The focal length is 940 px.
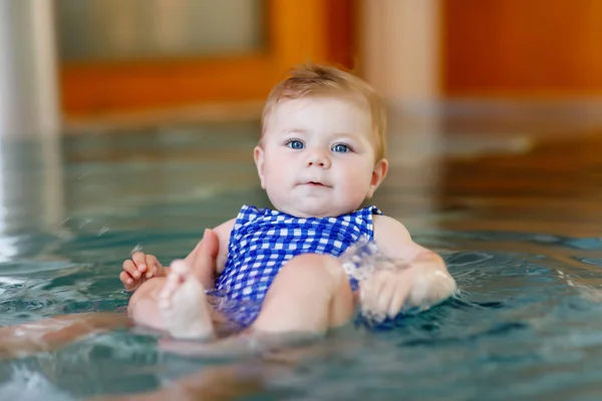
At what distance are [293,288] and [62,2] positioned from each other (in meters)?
5.26

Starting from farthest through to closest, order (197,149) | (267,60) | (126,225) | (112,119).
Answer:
(267,60)
(112,119)
(197,149)
(126,225)

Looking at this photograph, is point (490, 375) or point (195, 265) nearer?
point (490, 375)

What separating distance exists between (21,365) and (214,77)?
6.34 m

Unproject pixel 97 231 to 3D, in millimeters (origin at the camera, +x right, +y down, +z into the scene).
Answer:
(-574, 86, 2656)

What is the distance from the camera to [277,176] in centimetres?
175

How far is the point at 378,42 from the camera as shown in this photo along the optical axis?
8.51 m

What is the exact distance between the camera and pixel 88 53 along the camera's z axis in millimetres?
6484

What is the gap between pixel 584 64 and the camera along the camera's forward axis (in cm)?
809

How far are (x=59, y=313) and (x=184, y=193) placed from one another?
1.73m

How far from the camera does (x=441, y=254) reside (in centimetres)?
221

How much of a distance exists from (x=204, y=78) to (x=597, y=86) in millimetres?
3373

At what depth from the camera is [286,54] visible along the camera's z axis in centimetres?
807

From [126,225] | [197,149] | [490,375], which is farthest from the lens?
[197,149]

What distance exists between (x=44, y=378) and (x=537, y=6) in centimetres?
751

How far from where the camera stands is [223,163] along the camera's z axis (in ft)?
14.2

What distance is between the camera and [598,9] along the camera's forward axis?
312 inches

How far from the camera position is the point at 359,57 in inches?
341

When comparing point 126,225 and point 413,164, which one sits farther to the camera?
point 413,164

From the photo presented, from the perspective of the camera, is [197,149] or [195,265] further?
[197,149]

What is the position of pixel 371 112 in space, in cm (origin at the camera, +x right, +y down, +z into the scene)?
(13, -17, 178)

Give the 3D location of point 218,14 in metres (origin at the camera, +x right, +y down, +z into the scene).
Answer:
(-0.64, -1.45, 7.30)

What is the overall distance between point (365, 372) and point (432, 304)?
340 mm
